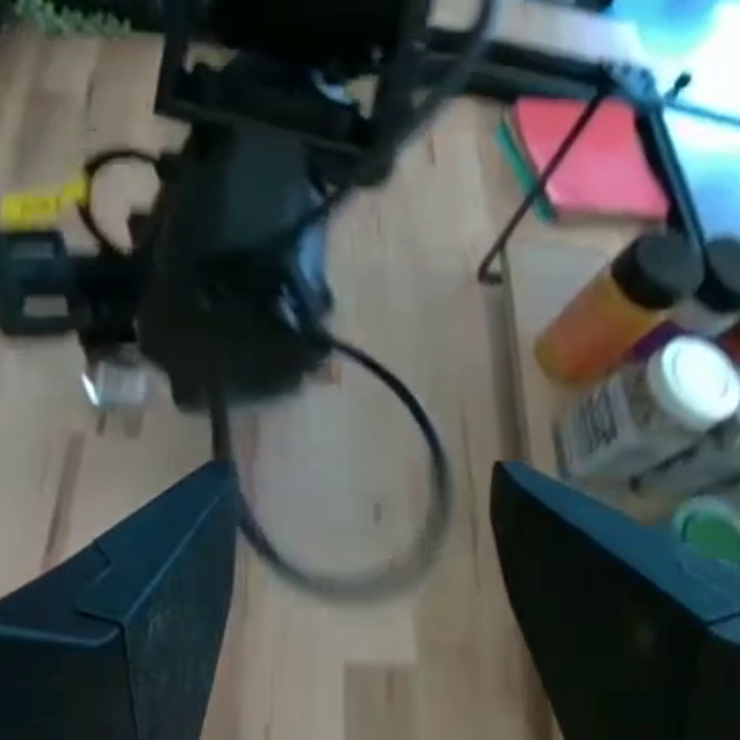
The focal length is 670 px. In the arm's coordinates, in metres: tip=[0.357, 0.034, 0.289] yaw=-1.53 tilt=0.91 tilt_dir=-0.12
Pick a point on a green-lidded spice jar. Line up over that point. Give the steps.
Green-lidded spice jar: pixel (712, 531)
Where the gripper would land: (212, 682)
Gap right in the picture: about 0.206 m
Gap up in the picture: about 0.053 m
Picture right, in the arm's axes = (cos(yaw), sin(yaw)) = (cos(-1.53), sin(-1.53)) = (0.041, -0.999)
Picture up, in the arm's axes = (-sin(yaw), cos(yaw)) = (0.999, 0.041)
Move = gap right * picture right + gap up * picture up = 0.206 * (0.041, -0.999) + 0.053 * (0.999, 0.041) = (0.061, -0.204) m
Target = tip + move = (0.357, 0.034) + (0.061, -0.204) = (0.418, -0.170) m
Length of the move = sqrt(0.061^2 + (-0.204)^2) = 0.213 m
Already lined up (within 0.02 m)? 0.213 >= 0.02, so no
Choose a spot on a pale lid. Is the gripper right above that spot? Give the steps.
Pale lid: pixel (693, 383)
Where the gripper would land: (212, 682)
Gap right in the picture: about 0.219 m
Gap up in the picture: about 0.129 m
Picture right, in the arm's axes = (cos(yaw), sin(yaw)) = (cos(-1.53), sin(-1.53)) = (0.041, -0.999)
Picture up, in the arm's axes = (-sin(yaw), cos(yaw)) = (0.999, 0.041)
Move = gap right * picture right + gap up * picture up = 0.219 * (0.041, -0.999) + 0.129 * (0.999, 0.041) = (0.138, -0.213) m
Target = tip + move = (0.357, 0.034) + (0.138, -0.213) = (0.495, -0.179) m
Length of the move = sqrt(0.138^2 + (-0.213)^2) = 0.254 m
Lined up (within 0.02 m)? 0.254 >= 0.02, so no
